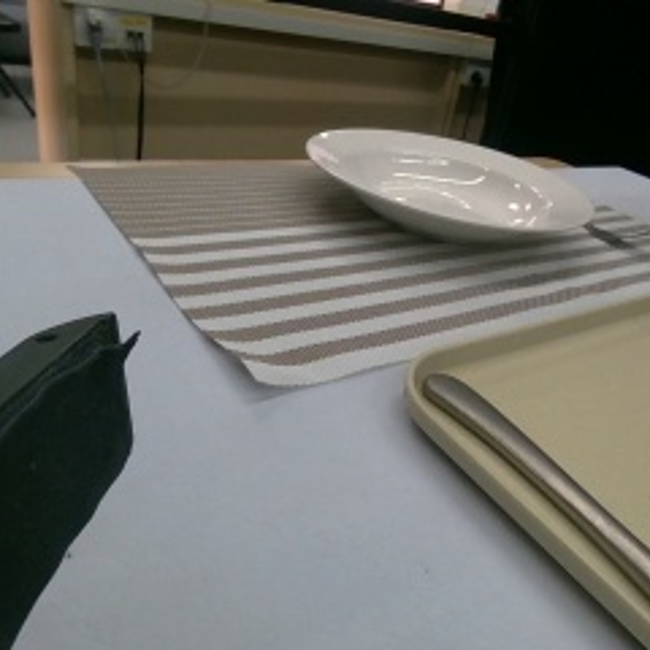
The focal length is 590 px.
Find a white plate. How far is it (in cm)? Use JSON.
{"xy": [456, 190], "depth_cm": 49.0}
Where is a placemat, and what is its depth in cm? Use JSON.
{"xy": [320, 291], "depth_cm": 31.2}
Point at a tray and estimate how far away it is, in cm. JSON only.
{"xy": [597, 377], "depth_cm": 28.0}
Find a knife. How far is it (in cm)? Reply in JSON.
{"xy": [453, 396], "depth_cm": 23.5}
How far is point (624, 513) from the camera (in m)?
0.205
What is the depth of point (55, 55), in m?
1.398
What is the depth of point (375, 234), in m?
0.398
